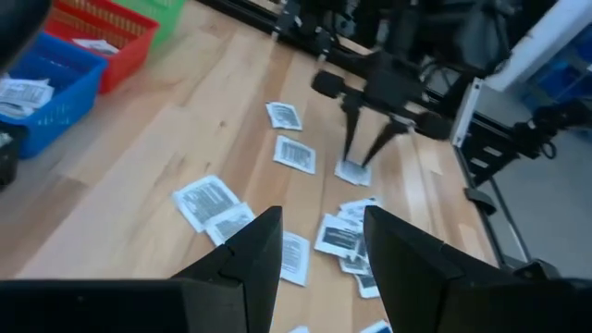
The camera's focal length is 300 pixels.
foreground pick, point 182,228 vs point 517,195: point 182,228
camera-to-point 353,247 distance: 32 centimetres
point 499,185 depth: 231 centimetres
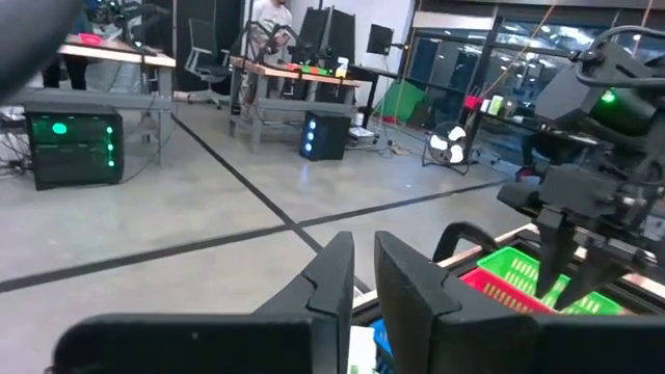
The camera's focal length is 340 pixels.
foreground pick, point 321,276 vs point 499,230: point 321,276
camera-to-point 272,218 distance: 229 centimetres
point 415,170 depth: 387 centimetres
